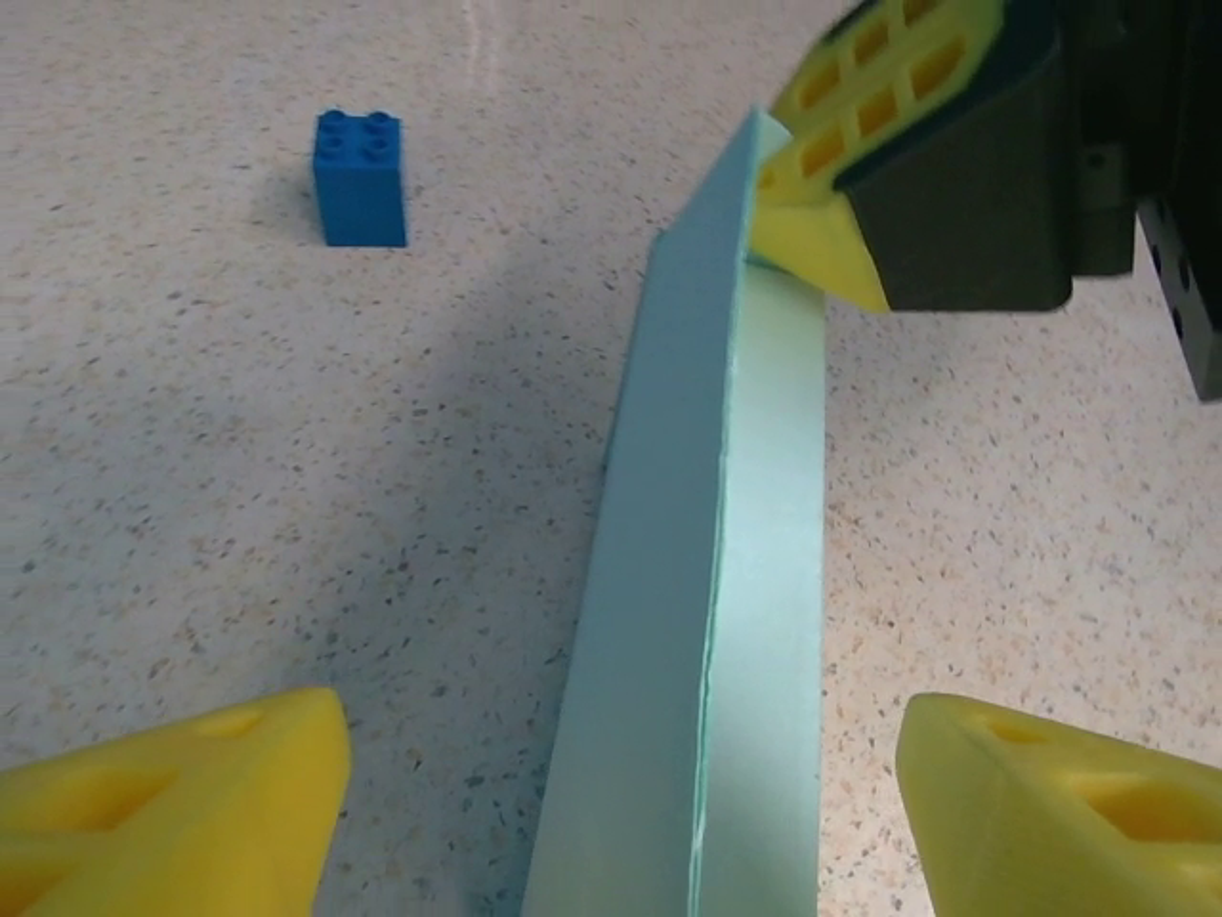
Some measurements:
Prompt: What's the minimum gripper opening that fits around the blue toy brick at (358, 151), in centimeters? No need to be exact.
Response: Approx. 3 cm.

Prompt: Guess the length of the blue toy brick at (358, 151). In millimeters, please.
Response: Approx. 48 mm.

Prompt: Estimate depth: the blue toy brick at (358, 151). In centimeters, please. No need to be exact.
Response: Approx. 28 cm.

